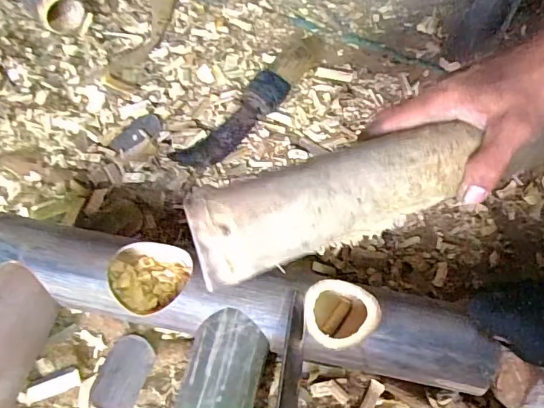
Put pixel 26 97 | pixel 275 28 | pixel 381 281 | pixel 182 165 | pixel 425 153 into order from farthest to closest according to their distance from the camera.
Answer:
pixel 275 28
pixel 26 97
pixel 182 165
pixel 381 281
pixel 425 153

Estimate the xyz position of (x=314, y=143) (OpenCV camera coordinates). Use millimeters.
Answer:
(57, -80, 614)

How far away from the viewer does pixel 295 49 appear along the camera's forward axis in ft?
2.105

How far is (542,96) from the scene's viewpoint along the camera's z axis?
1.006ft

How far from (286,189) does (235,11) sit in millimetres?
526

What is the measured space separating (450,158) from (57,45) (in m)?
0.626

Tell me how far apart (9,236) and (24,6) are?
0.474m

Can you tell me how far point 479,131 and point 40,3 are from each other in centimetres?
64.5

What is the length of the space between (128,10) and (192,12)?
0.104 meters

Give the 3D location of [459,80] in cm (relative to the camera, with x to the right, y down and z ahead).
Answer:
(13.7, -9.0, 33.0)

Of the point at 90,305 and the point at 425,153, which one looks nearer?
the point at 425,153

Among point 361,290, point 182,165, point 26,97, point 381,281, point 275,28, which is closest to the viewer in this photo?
point 361,290

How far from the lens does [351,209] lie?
321 mm

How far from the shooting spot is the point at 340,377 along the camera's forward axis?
17.98 inches

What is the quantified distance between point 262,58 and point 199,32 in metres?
0.111

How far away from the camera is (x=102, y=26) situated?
2.420 ft

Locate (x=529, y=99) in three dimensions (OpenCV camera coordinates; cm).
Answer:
(17.8, -7.2, 30.9)

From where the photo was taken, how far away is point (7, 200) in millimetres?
579

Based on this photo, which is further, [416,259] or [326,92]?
[326,92]

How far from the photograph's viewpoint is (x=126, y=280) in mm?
499

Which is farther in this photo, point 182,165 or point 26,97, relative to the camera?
point 26,97

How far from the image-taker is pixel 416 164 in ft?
1.070

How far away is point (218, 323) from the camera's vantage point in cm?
42.6
